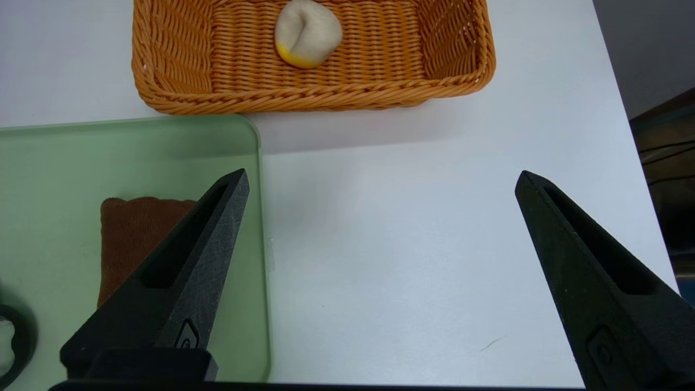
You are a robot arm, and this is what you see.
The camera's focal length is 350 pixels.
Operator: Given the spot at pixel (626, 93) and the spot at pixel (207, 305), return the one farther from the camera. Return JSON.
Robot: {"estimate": "spot at pixel (626, 93)"}
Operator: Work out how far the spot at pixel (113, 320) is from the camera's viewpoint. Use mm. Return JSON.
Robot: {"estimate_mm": 64}
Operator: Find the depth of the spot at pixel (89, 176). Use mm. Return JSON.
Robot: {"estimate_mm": 338}
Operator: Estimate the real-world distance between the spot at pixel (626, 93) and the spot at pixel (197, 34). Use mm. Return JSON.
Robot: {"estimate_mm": 858}
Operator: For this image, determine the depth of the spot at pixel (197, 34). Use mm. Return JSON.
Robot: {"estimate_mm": 343}
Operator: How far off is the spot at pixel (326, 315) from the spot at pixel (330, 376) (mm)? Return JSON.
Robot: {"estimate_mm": 52}
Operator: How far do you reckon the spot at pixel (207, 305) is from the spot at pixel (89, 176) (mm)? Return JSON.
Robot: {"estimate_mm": 338}
